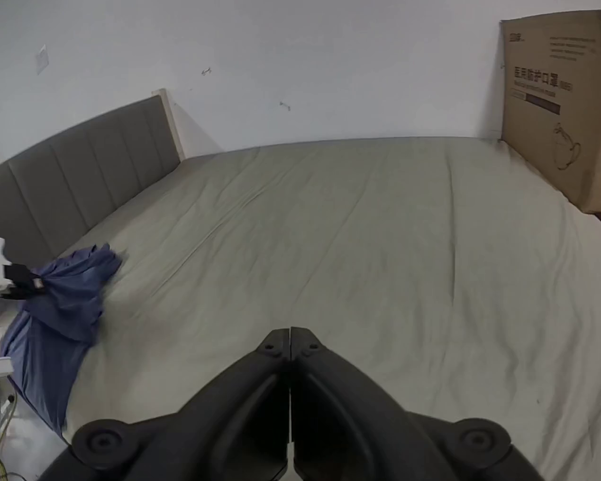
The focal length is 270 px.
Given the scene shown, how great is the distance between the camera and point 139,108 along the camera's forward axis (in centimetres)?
92.8

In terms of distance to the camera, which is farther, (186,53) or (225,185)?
(186,53)

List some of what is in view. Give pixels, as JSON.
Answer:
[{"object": "big brown cardboard box", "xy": [592, 111]}]

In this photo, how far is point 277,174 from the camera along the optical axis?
825 mm

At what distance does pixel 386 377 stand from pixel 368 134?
98.1 centimetres

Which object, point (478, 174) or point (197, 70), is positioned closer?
point (478, 174)

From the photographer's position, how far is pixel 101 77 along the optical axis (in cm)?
105.5

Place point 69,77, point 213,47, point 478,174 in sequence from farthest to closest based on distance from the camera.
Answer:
point 69,77 > point 213,47 > point 478,174

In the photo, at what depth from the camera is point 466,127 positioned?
0.92m

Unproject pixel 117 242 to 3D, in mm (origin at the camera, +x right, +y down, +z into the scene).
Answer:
(-510, 13, 640)

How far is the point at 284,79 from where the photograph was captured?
0.97m

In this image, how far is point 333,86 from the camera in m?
0.95

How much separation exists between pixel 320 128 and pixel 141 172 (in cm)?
78.9

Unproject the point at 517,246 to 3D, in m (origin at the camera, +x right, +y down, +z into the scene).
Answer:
(0.400, 0.020, 0.394)

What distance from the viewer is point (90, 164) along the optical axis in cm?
73.7

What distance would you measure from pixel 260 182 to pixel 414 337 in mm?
624

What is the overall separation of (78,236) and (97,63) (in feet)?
3.64

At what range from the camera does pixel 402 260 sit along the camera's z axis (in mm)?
432
